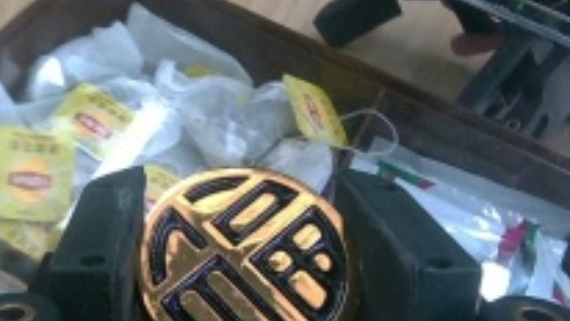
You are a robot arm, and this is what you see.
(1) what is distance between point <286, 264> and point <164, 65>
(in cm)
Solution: 16.9 cm.
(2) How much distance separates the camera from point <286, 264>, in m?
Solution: 0.095 m.
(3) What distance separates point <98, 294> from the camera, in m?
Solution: 0.071 m.
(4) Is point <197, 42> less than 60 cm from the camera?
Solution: Yes.
